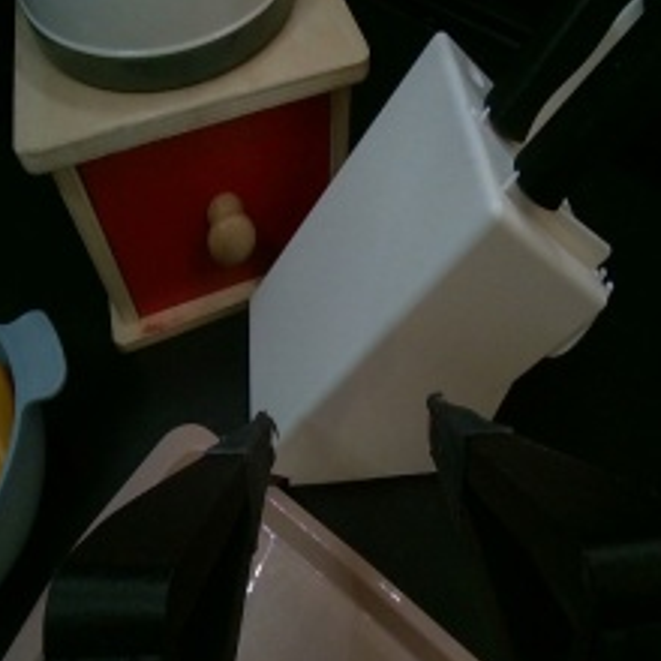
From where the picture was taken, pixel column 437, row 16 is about 41.1cm away.
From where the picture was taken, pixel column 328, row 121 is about 22.8cm away.
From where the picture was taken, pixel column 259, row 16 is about 19.8cm away.
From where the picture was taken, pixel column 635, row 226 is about 31.3cm away.
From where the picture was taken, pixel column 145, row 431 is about 24.6cm away.
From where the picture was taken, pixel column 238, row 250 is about 23.2cm away.
